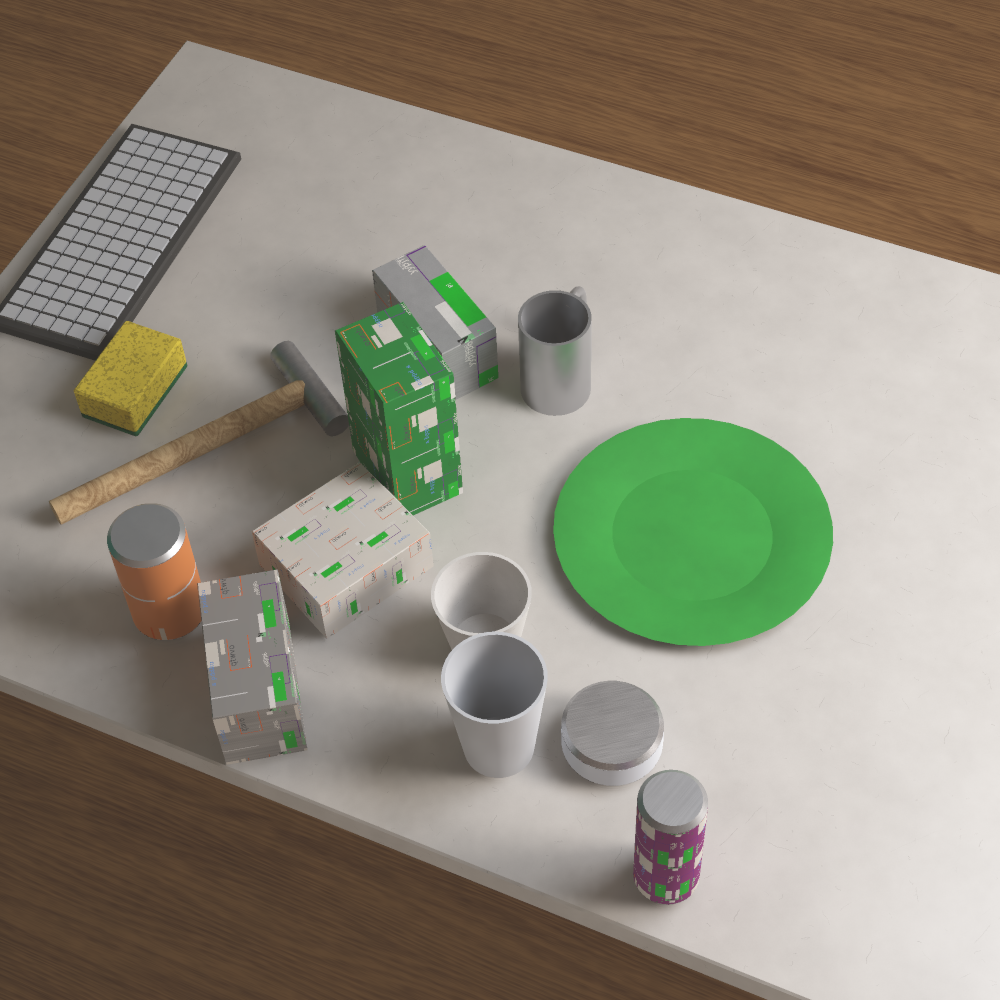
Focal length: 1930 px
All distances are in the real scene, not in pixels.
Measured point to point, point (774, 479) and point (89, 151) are 1.9 m apart.
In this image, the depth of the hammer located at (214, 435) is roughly 1.8 m.
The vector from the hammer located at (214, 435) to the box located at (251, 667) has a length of 0.3 m.
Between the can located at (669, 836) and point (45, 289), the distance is 0.9 m.
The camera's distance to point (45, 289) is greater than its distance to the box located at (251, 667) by 0.3 m.
